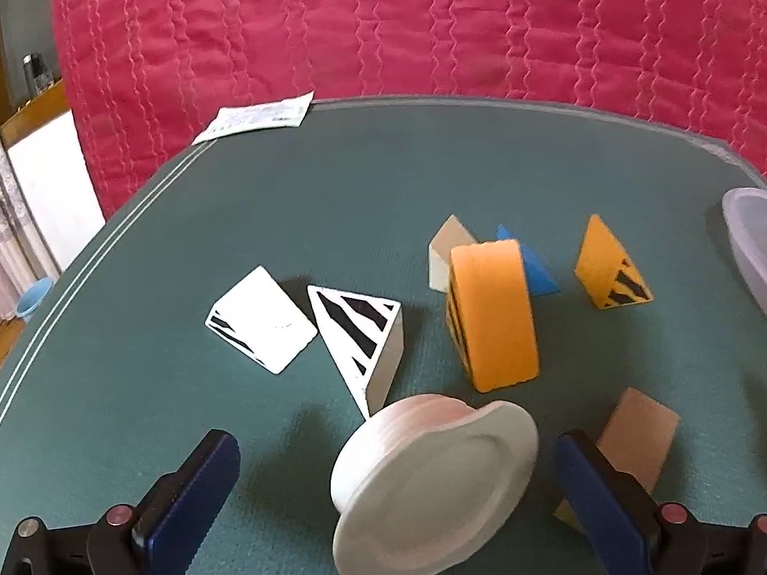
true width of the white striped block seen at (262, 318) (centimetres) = 4.3
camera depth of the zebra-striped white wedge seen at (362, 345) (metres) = 0.134
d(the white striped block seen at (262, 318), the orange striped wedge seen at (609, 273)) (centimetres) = 16.4
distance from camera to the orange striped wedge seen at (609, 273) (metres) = 0.165
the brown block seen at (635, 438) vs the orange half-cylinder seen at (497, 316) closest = brown block
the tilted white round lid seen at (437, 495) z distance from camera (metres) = 0.089
